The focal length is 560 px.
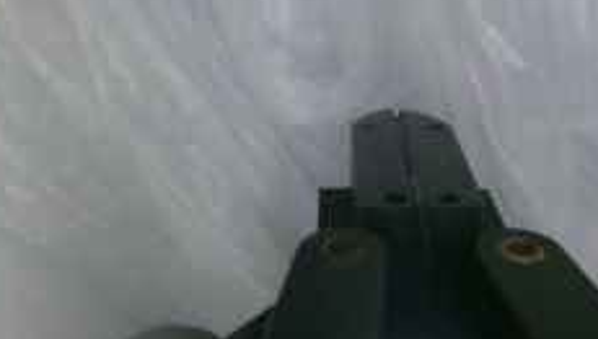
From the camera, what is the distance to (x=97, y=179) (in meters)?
0.12

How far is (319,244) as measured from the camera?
0.245 feet

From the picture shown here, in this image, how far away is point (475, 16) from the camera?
131 millimetres

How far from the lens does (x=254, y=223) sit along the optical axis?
4.94 inches

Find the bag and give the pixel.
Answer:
[226, 32]

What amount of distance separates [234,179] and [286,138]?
1.5cm

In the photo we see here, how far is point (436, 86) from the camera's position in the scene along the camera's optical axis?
5.19 inches

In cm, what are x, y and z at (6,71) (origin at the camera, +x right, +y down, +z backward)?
(-6.1, -2.1, -12.2)

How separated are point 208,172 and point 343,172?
0.098ft

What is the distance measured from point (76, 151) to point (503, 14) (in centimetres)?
10.2

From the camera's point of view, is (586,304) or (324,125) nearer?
(586,304)

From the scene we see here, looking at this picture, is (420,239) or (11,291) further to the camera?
(11,291)

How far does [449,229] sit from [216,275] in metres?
0.06

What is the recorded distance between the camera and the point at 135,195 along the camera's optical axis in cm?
12.3

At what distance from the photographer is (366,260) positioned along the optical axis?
7.1cm

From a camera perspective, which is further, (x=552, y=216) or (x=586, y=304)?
(x=552, y=216)

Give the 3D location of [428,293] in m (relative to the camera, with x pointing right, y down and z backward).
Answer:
(0.019, 0.018, -0.082)

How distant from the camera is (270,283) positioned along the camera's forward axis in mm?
125
